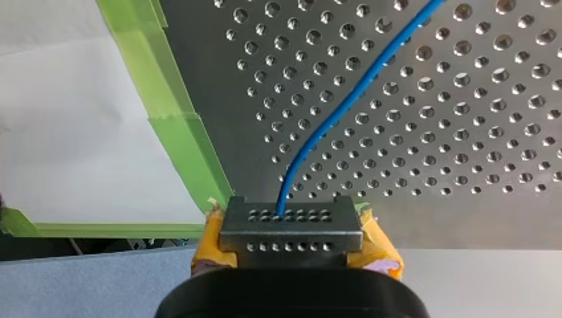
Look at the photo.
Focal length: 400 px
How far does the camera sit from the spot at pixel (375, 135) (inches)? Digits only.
10.9
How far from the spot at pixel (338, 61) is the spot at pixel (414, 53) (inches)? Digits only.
1.7
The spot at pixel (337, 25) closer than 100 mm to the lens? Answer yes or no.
no
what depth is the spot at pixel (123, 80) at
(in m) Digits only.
0.295
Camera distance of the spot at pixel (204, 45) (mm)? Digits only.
259
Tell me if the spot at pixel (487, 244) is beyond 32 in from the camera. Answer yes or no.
no
